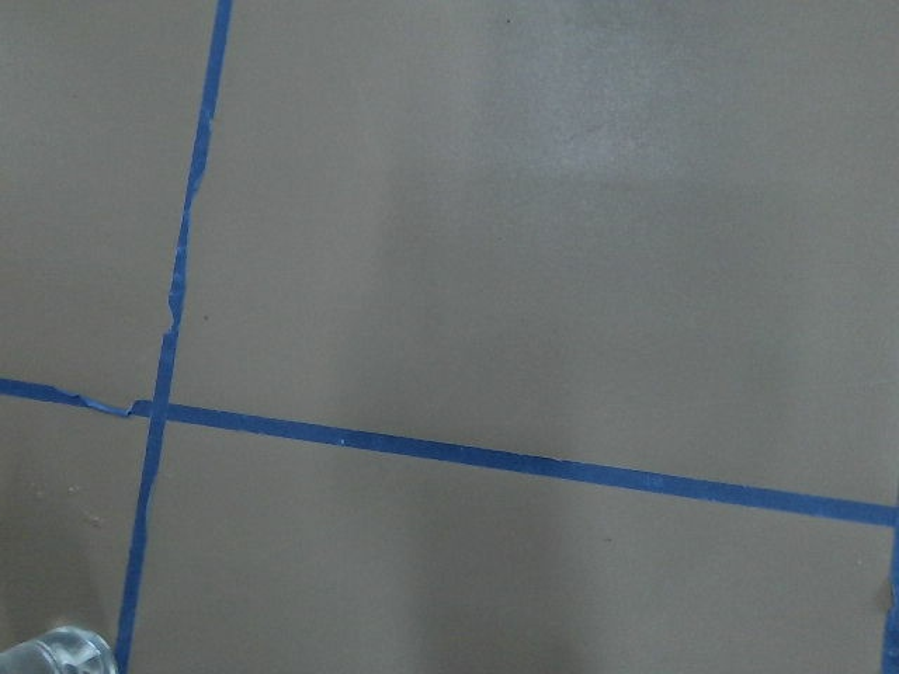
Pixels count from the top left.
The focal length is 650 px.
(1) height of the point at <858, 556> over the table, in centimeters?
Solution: 0.0 cm
